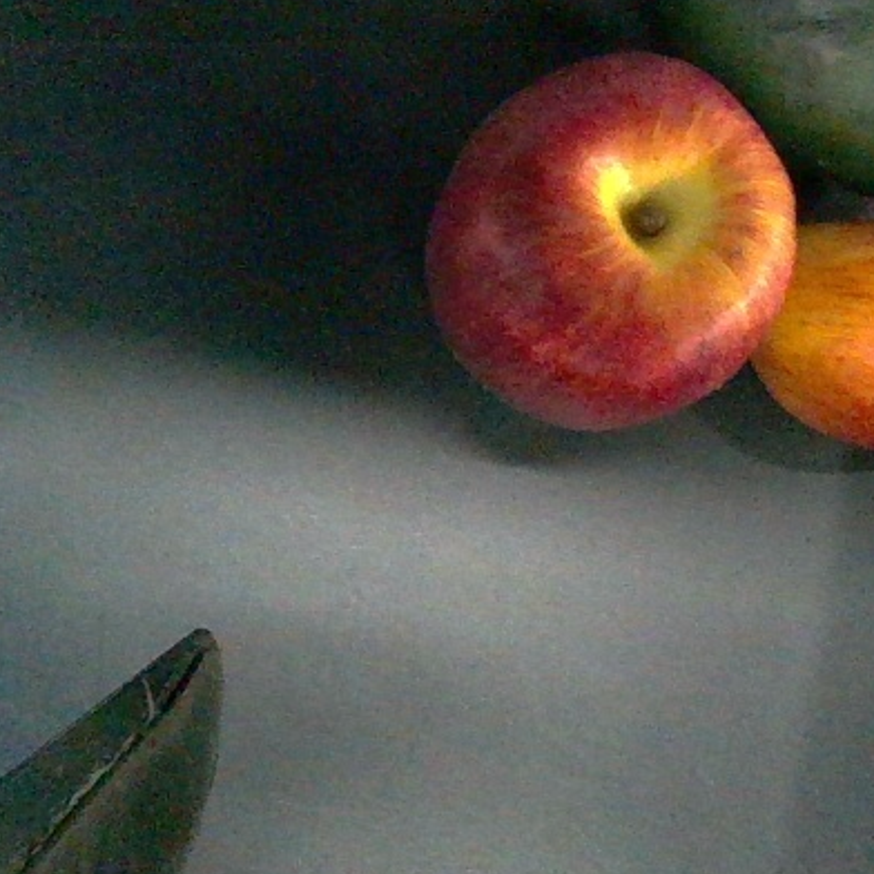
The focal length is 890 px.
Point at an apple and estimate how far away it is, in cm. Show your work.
Position in the image: (609, 257)
Opposite edges: (454, 349), (766, 141)
Span in the image = sqrt((766 - 454)^2 + (349 - 141)^2) = 375 px
True span: about 7.8 cm
Depth = focal length * true span / span in the image = 890 * 7.8 / 375 = 18.5 cm
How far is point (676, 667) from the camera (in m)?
0.239
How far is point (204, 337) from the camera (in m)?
0.217
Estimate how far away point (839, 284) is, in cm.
20.8
